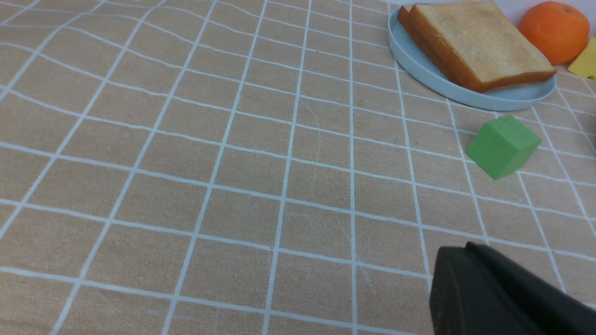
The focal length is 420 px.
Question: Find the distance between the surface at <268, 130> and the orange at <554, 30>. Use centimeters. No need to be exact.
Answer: approx. 37 cm

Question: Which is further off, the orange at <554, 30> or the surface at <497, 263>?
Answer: the orange at <554, 30>

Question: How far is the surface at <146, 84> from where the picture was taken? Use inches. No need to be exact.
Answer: approx. 13 in

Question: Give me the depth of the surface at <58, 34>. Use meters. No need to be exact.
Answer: approx. 0.35 m

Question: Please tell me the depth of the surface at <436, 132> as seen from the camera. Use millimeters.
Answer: approx. 371 mm

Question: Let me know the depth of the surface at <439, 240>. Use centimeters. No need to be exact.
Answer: approx. 29 cm

